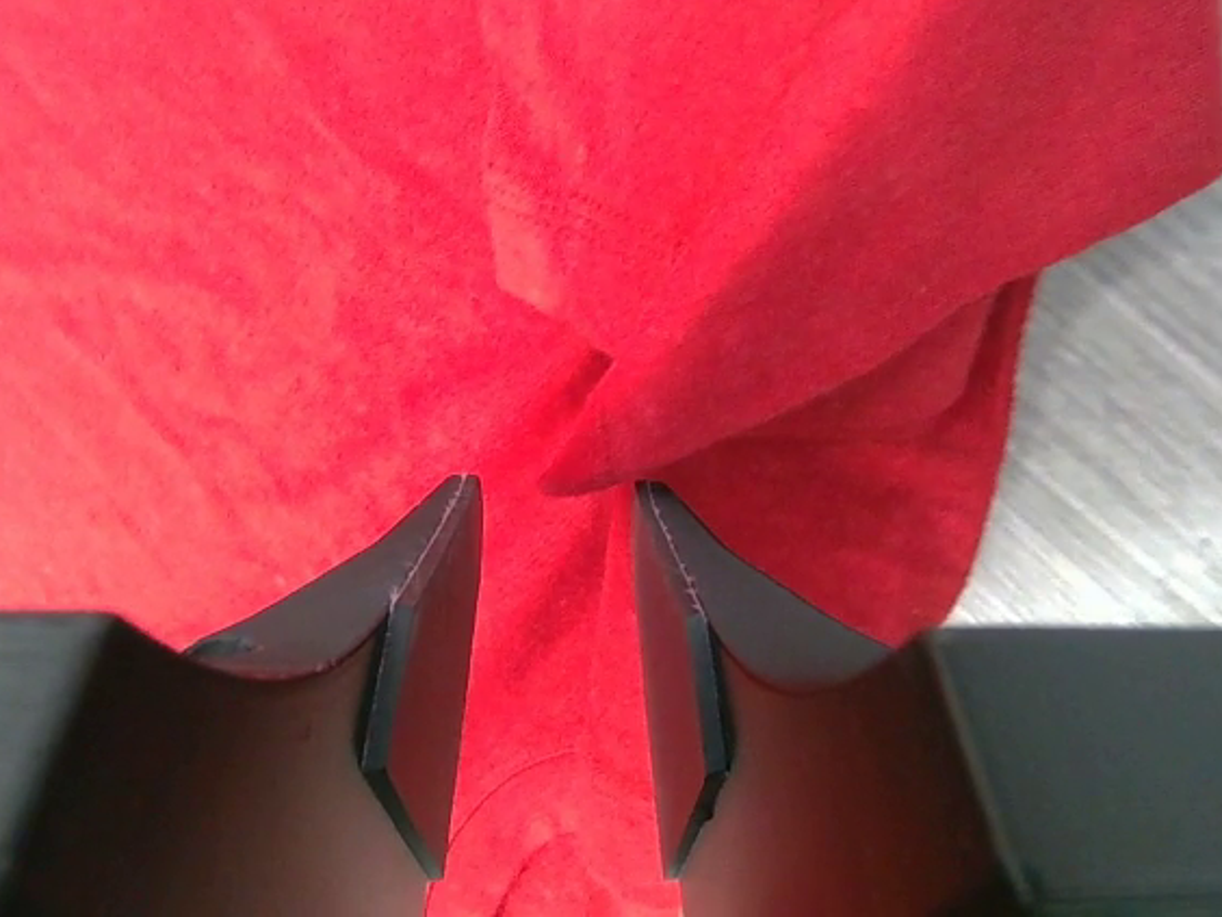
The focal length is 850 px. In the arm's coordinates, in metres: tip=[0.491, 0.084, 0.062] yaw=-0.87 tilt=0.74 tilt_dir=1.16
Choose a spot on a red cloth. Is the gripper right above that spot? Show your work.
Red cloth: pixel (302, 200)
Where the gripper would land: (579, 476)
Gap right in the image ≈ -0.089 m
Gap up in the image ≈ 0.051 m
Image right, in the arm's axes = (cos(yaw), sin(yaw)) = (cos(-0.87), sin(-0.87)) = (0.645, -0.764)
Image up, in the arm's axes = (-sin(yaw), cos(yaw)) = (0.764, 0.645)
Move = gap right × image right + gap up × image up = -0.089 × (0.645, -0.764) + 0.051 × (0.764, 0.645) = (-0.018, 0.101) m
Goal = tip + move = (0.491, 0.084) + (-0.018, 0.101) = (0.473, 0.185) m
Distance to move = √((-0.018)² + 0.101²) = 0.103 m
Lined up (within 0.02 m)? 0.103 ≥ 0.02, so no
